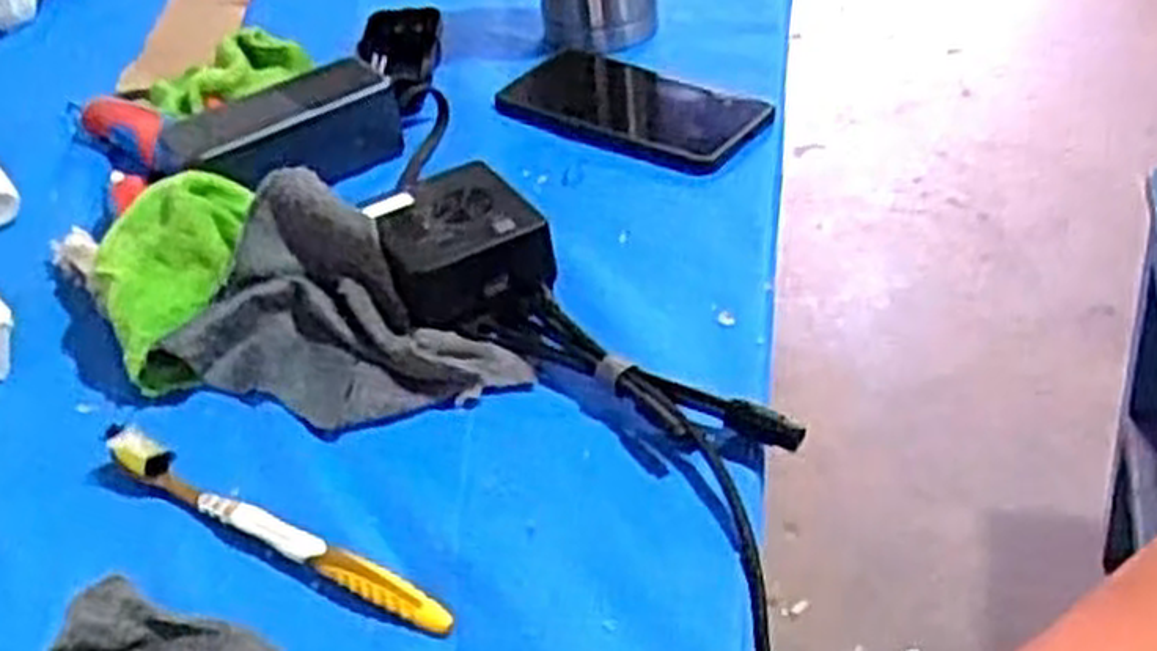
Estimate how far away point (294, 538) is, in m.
0.496
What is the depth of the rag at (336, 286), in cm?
58.2
